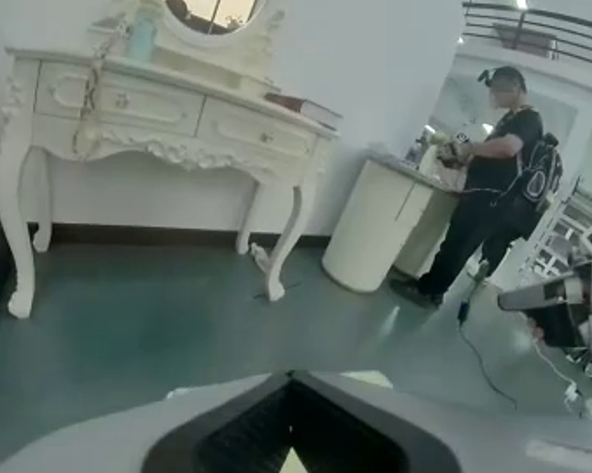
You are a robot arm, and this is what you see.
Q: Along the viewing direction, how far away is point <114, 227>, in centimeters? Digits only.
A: 102.3
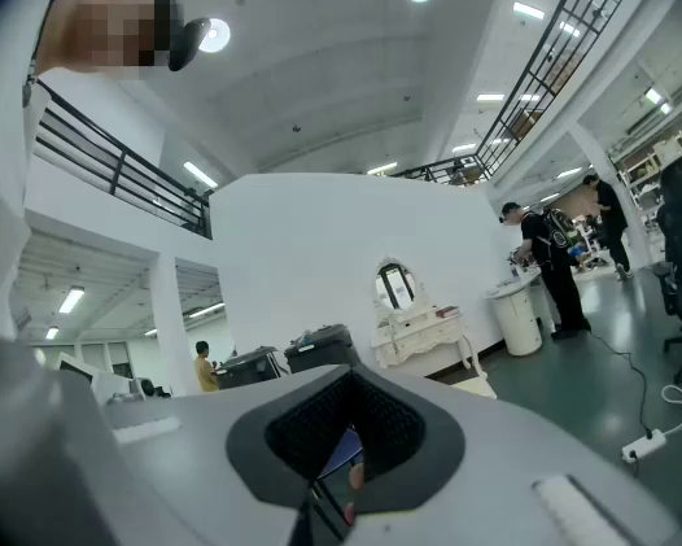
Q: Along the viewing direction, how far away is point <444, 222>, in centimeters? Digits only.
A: 224.9
